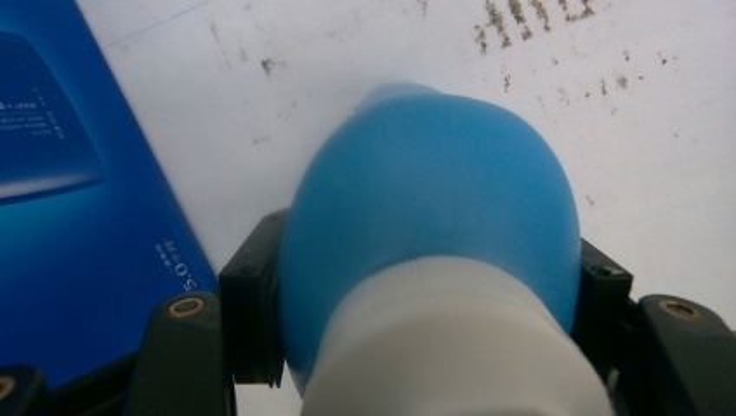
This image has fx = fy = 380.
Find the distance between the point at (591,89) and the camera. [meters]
0.207 m
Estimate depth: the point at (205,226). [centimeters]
23.6 cm
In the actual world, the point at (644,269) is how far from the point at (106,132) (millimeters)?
324 mm
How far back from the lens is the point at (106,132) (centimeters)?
19.0 cm
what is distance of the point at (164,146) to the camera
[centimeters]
22.2 cm
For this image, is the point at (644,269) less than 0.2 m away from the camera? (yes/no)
no
